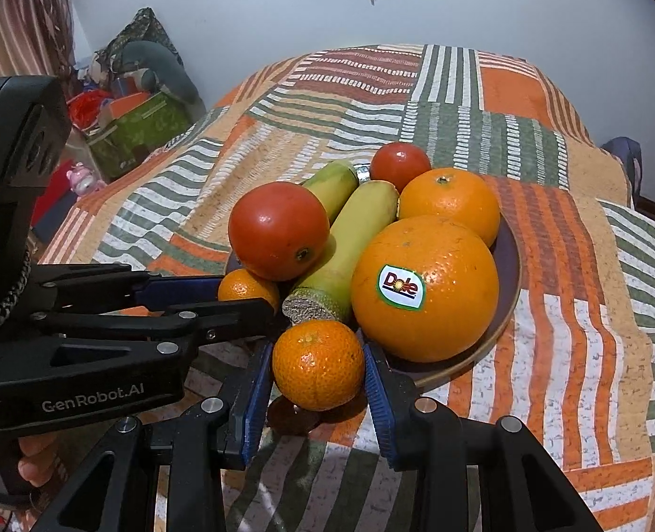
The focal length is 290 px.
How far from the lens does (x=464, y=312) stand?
96 mm

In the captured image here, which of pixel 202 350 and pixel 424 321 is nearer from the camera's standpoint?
pixel 424 321

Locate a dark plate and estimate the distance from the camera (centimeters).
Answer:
(508, 288), 13.4 centimeters

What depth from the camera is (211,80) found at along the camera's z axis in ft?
3.98

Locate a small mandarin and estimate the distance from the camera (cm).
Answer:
(246,288), 14.3 cm

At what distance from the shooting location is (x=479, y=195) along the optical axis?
14.4 cm

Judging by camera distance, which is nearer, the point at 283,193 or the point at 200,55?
the point at 283,193

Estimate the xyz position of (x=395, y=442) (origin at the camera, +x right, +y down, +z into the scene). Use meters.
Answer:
(0.018, 0.046, 0.065)

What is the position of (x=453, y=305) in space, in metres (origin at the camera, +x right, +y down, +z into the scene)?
(0.044, 0.013, 0.095)

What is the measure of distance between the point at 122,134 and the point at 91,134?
0.889ft

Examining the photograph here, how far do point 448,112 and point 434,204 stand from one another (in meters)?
0.26

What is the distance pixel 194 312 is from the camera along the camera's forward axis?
0.357 feet

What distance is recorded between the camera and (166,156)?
0.39m

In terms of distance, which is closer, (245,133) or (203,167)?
(245,133)

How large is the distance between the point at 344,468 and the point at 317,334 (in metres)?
0.06

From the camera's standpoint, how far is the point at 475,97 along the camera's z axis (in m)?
0.33

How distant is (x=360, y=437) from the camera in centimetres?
11.1

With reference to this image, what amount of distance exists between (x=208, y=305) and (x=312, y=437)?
0.246 feet

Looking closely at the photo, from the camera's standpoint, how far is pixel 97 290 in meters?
0.11
